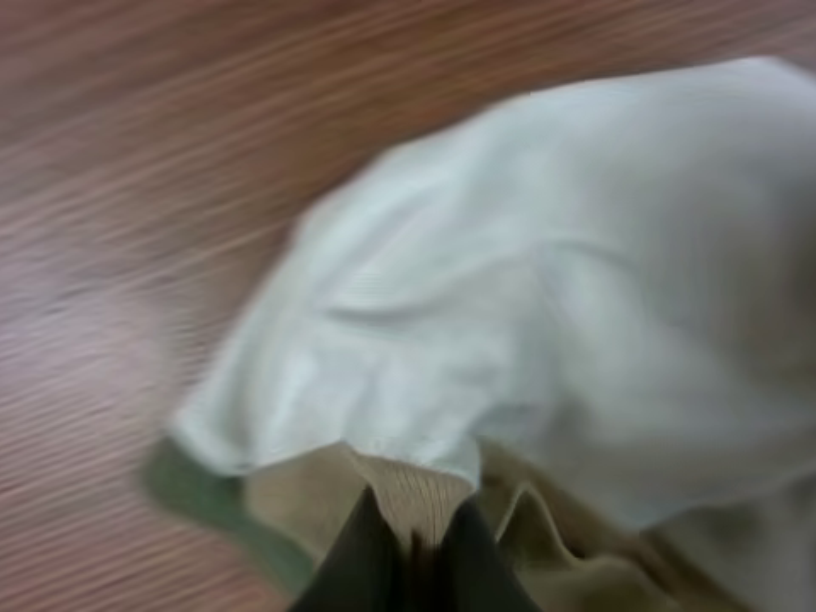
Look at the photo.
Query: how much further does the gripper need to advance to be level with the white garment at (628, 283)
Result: 65 millimeters
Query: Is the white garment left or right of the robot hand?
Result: right
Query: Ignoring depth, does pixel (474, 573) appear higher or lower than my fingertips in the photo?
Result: lower
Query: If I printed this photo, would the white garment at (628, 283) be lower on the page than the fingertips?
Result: no
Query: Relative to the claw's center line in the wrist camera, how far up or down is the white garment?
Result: 13 millimeters up
